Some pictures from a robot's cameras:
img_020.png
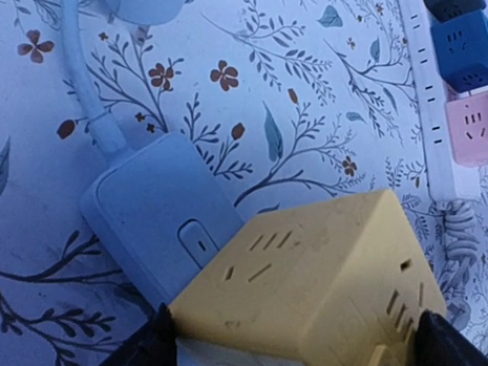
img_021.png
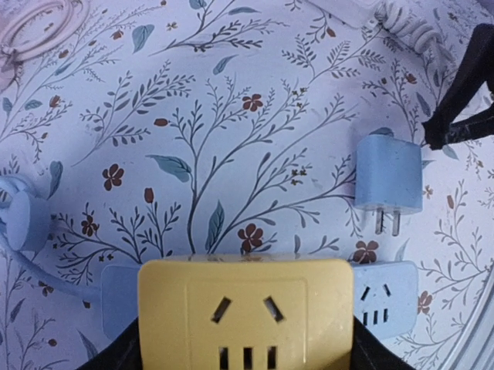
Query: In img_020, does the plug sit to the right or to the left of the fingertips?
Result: left
